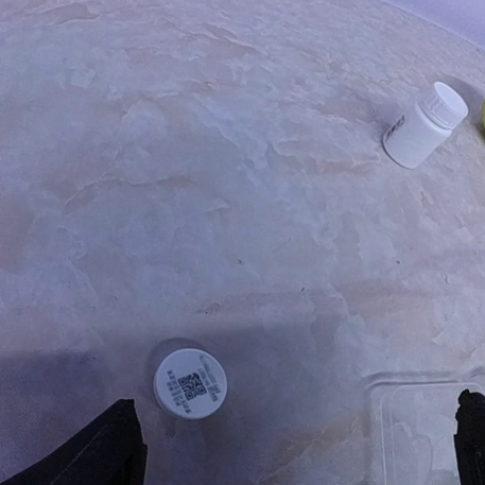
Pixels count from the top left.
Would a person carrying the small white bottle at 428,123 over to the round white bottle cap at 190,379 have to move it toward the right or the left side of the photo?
Left
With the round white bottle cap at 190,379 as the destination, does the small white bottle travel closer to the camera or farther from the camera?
Closer
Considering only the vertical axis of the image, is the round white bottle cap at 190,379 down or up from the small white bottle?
Down
